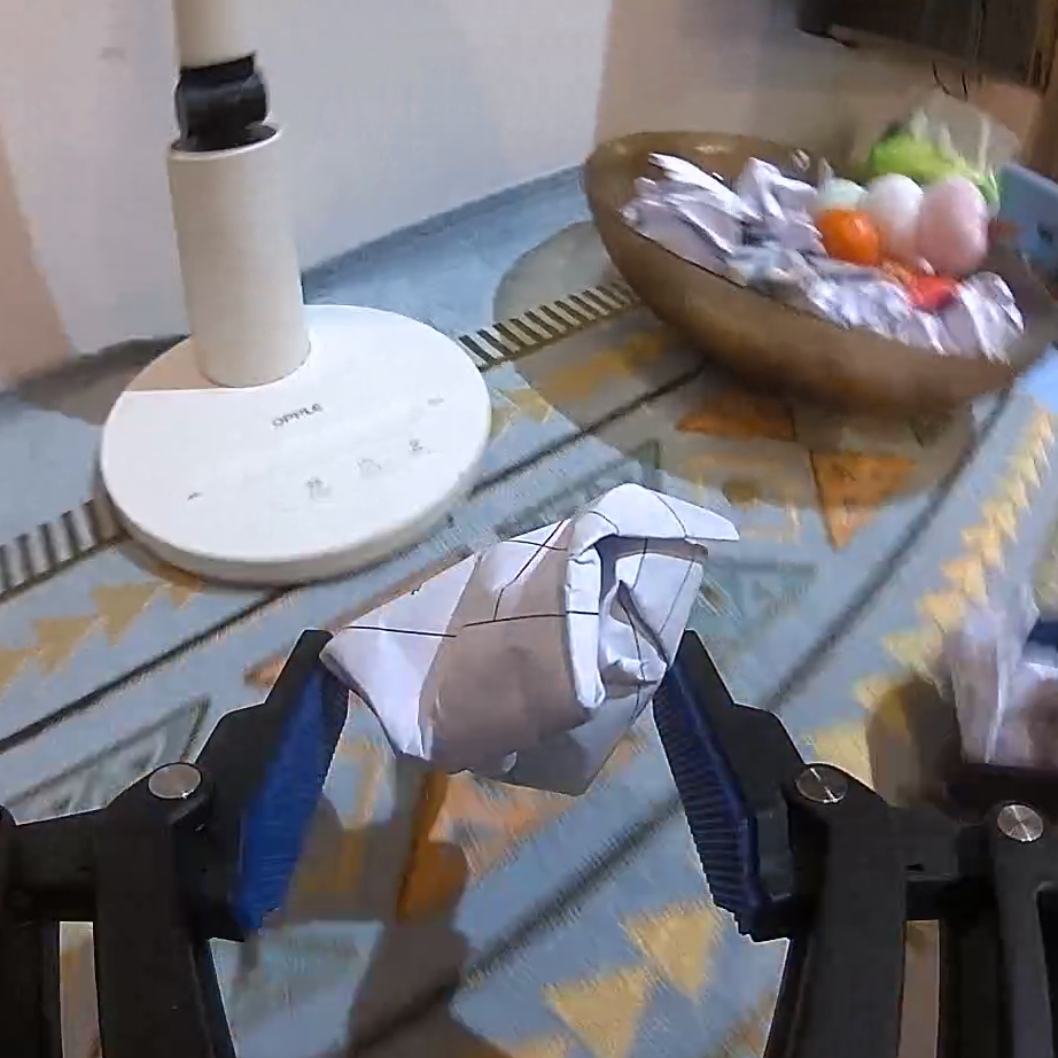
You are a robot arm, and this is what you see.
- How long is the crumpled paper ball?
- About 2.3 inches
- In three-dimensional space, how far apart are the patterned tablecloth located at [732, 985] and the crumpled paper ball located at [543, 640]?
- About 4.8 inches
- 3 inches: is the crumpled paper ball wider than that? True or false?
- False
